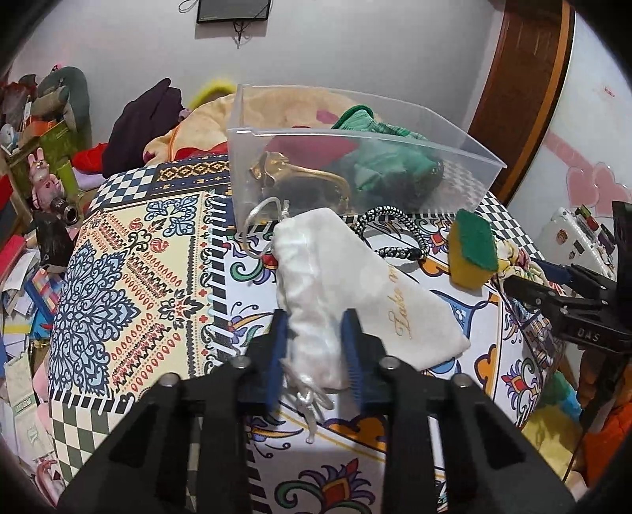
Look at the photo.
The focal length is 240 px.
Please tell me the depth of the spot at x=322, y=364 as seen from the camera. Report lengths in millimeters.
100

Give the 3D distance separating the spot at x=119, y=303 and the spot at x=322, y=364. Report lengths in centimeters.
13.3

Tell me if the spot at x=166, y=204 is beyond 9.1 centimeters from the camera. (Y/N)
Y

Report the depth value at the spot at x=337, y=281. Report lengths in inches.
5.0

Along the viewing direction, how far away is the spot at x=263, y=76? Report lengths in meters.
1.163

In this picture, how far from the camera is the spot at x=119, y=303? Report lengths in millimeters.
118

